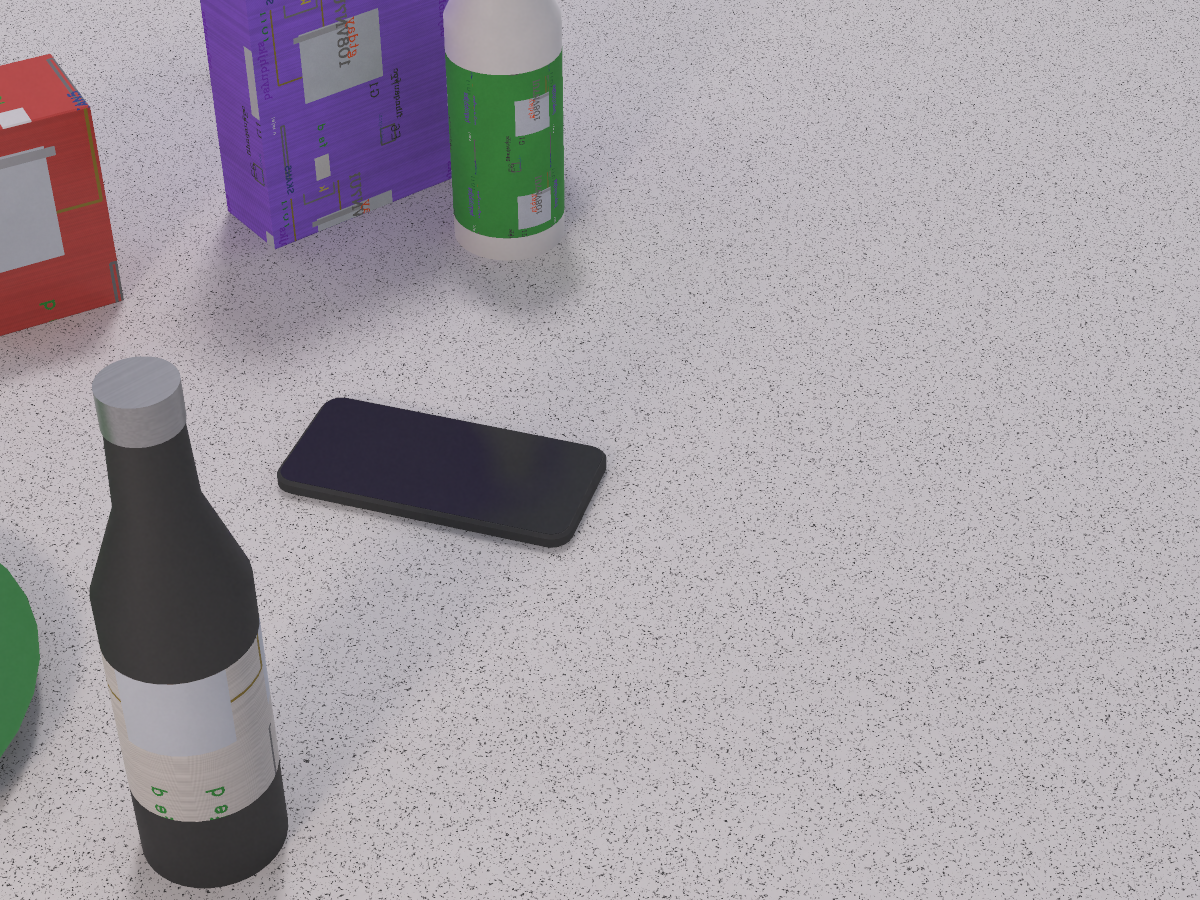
<question>What's the span of the phone at (444, 471) along its longest direction? Use m. Answer in JSON.</question>
<answer>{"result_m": 0.154}</answer>
<question>What is the distance between the phone at (444, 471) and the bottle at (181, 645), measured point to point? Use m. Answer in JSON.</question>
<answer>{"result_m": 0.292}</answer>
<question>Determine the physical width of the bottle at (181, 645). Use m. Answer in JSON.</question>
<answer>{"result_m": 0.058}</answer>
<question>In terms of depth, which comes first from the camera: the bottle at (181, 645) or the phone at (444, 471)? Answer in JSON.</question>
<answer>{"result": "bottle"}</answer>
